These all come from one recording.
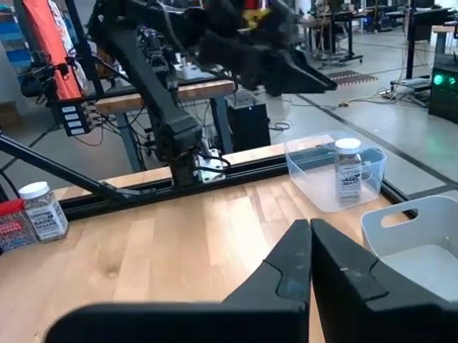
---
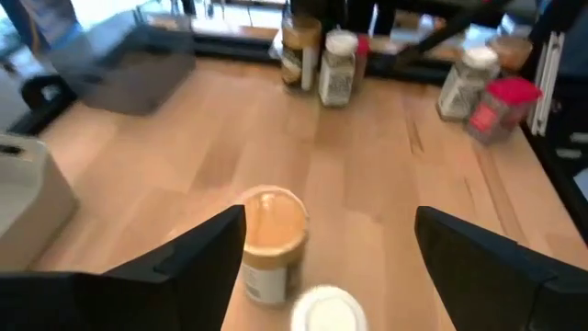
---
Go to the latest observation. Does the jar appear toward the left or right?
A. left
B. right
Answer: B
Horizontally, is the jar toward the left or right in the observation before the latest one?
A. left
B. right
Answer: A
